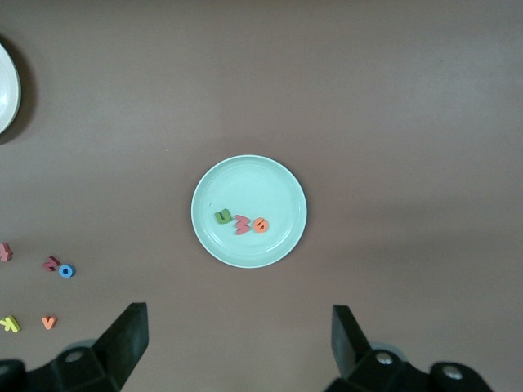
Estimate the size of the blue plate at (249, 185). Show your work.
Actual size ≈ 19.8 cm
Opposite edges: (191, 211), (306, 211)
Size in pixels = 306 − 191 = 115 px
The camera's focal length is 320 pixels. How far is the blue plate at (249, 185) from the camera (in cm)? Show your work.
Distance from the camera = focal length × actual size / size in pixels = 320 × 19.8 / 115 = 55.1 cm
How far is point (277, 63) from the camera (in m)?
0.529
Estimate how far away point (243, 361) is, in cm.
61.6
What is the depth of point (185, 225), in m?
0.576
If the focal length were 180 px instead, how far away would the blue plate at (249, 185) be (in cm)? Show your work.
Distance from the camera = focal length × actual size / size in pixels = 180 × 19.8 / 115 = 31.0 cm
